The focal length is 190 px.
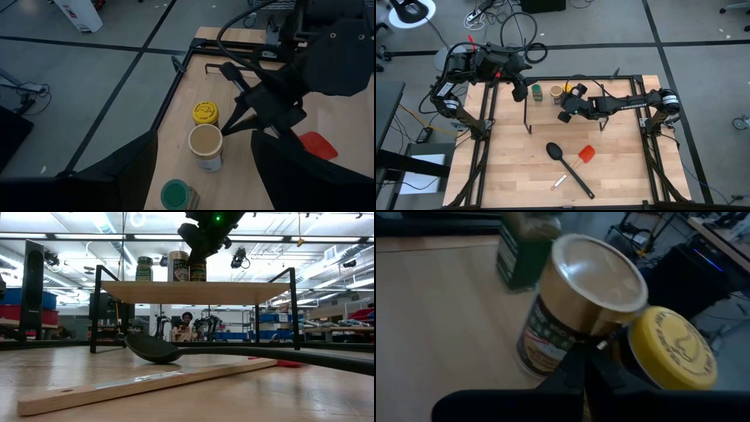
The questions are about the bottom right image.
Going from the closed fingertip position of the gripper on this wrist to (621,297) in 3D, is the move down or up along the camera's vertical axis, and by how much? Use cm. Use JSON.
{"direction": "up", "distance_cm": 2.9}

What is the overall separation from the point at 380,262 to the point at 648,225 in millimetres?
3426

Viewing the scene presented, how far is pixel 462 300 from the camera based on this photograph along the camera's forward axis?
0.19 metres

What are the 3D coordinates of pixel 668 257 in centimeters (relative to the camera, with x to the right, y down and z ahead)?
(91.4, -53.3, 167.6)

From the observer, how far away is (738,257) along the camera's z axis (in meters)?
1.59

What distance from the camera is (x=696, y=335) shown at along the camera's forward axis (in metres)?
0.11

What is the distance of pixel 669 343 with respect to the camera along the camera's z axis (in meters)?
0.10

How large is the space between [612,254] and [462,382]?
0.14 meters

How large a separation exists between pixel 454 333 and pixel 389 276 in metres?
0.08

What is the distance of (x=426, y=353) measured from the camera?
150 millimetres

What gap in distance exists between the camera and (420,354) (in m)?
0.15

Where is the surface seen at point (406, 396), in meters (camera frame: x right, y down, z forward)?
(-0.110, 0.054, 0.131)

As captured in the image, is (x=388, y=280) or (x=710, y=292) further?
(x=710, y=292)

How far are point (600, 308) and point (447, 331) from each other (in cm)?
14.3

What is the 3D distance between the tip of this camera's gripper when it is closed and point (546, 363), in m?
0.03

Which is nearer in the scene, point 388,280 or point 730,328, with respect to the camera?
point 388,280

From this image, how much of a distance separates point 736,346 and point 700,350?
2926 millimetres

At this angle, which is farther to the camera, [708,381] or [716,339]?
[716,339]

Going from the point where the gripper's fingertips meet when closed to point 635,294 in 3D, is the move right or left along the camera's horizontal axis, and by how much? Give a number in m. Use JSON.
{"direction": "right", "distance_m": 0.027}

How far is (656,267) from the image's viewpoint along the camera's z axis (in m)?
1.78

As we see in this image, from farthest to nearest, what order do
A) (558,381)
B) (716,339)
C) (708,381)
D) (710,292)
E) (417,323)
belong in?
(716,339)
(710,292)
(417,323)
(708,381)
(558,381)

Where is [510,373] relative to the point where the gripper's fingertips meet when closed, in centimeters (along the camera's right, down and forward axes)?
(-5.8, 3.1, 5.7)

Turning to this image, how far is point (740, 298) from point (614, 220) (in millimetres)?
1919

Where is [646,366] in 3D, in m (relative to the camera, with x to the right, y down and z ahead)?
(0.040, 0.024, 0.092)

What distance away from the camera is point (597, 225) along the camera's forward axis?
8.420 ft

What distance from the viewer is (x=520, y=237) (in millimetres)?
159

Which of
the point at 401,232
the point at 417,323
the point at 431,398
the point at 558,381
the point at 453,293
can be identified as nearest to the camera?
the point at 558,381
